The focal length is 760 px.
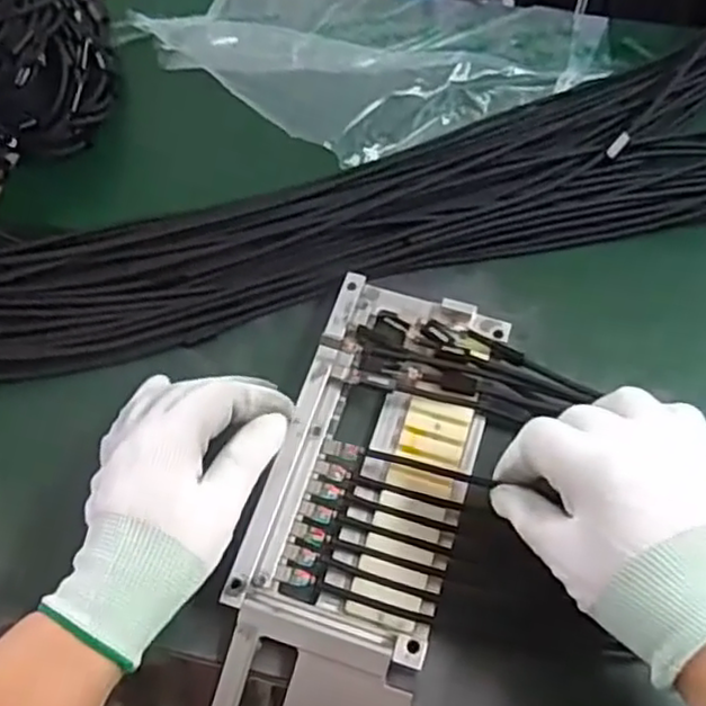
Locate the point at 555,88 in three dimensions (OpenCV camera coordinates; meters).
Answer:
(0.135, -0.176, 0.538)

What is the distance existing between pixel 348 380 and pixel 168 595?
0.152 meters

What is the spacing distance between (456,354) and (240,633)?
0.186 metres

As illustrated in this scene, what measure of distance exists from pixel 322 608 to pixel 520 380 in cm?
16.7

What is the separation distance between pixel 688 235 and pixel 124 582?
0.391 meters

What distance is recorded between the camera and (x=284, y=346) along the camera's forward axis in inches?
17.59

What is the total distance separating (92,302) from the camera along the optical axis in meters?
0.451

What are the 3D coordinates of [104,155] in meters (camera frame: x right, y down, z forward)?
(-0.202, -0.156, 0.614)

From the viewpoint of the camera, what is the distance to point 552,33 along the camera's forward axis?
57.1cm

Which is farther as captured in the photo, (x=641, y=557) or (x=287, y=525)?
(x=287, y=525)

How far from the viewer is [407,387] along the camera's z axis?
420mm

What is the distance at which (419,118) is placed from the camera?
528 mm

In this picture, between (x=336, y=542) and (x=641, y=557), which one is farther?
(x=336, y=542)

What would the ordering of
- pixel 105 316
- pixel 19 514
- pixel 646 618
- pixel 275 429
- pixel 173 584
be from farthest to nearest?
pixel 105 316 → pixel 19 514 → pixel 275 429 → pixel 173 584 → pixel 646 618

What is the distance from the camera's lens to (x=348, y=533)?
1.245ft

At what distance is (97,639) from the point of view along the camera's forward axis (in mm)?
299

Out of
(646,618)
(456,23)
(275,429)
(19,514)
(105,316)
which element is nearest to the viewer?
(646,618)

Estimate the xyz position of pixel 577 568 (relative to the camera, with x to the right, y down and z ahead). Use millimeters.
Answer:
(92, 90, 314)

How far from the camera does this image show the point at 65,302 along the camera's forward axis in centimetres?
44.9

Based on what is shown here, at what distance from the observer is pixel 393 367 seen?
16.61 inches

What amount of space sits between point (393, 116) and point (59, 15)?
223mm

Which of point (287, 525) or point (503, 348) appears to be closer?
point (287, 525)

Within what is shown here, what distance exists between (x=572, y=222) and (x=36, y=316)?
327mm
